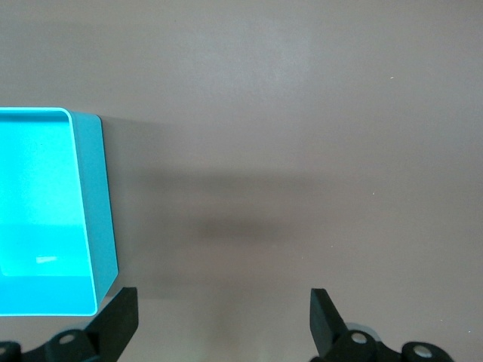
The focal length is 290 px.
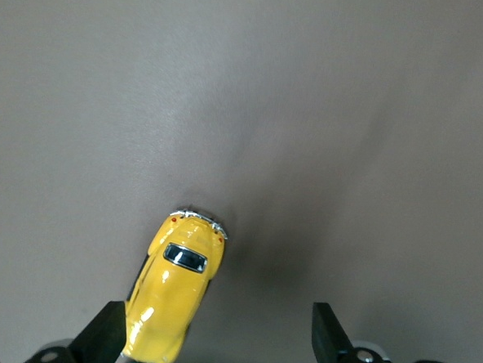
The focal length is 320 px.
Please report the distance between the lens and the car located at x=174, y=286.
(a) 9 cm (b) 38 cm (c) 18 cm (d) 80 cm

(c) 18 cm

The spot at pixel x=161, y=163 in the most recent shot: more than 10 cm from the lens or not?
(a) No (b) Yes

(b) Yes

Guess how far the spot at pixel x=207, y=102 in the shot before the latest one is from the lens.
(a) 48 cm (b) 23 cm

(a) 48 cm

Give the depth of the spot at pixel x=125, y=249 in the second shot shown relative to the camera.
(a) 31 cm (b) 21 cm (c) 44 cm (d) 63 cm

(b) 21 cm

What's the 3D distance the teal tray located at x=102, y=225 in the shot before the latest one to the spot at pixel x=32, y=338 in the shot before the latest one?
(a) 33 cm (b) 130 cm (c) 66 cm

(a) 33 cm

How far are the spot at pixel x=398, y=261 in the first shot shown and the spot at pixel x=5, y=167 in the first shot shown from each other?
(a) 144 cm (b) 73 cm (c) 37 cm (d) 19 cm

(b) 73 cm

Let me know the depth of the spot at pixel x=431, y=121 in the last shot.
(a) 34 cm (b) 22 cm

(b) 22 cm

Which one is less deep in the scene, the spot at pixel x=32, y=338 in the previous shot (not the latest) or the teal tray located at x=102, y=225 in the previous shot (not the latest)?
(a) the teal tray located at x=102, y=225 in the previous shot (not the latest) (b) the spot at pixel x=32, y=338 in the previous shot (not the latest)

(a) the teal tray located at x=102, y=225 in the previous shot (not the latest)

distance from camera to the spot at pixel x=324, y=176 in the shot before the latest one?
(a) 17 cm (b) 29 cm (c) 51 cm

(c) 51 cm

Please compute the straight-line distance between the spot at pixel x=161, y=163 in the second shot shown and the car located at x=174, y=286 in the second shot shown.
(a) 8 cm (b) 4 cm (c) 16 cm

(a) 8 cm

